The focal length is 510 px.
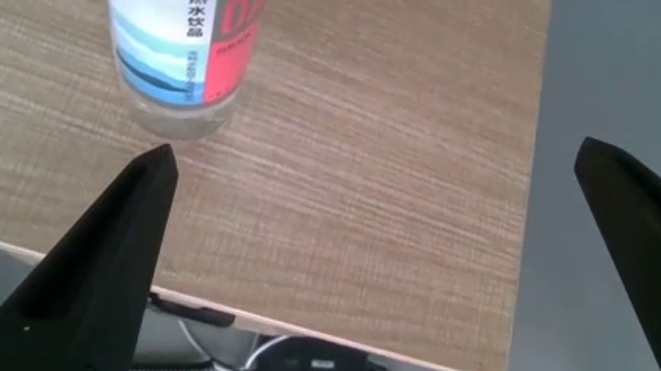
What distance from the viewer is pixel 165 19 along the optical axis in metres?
0.165

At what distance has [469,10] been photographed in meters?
0.341

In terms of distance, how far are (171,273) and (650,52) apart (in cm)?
163.4

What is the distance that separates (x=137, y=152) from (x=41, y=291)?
181 millimetres

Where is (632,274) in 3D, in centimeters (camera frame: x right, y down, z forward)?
(6.0, 1.8, 10.0)

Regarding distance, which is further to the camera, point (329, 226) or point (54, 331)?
point (329, 226)

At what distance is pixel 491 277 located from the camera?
0.298 metres

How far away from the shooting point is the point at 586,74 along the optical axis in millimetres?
1368

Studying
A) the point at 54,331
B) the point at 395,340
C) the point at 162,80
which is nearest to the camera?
the point at 54,331

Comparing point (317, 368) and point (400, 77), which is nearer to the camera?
point (400, 77)

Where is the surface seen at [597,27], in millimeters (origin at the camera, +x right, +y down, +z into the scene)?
(750, -444, 1420)

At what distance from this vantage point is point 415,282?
0.929ft

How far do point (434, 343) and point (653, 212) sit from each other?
20.0 centimetres

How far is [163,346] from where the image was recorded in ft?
3.077

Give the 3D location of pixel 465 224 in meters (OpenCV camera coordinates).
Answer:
(0.080, 0.023, 0.302)

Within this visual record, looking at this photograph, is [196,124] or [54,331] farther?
[196,124]

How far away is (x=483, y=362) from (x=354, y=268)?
9.1 cm

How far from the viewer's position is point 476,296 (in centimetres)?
29.3

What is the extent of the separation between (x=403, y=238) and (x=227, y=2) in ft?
0.553

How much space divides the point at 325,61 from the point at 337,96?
22 millimetres

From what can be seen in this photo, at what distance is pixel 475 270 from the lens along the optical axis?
0.297 meters

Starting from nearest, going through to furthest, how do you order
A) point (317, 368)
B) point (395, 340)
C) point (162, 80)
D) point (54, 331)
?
point (54, 331) → point (162, 80) → point (395, 340) → point (317, 368)

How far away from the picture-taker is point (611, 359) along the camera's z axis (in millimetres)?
1188
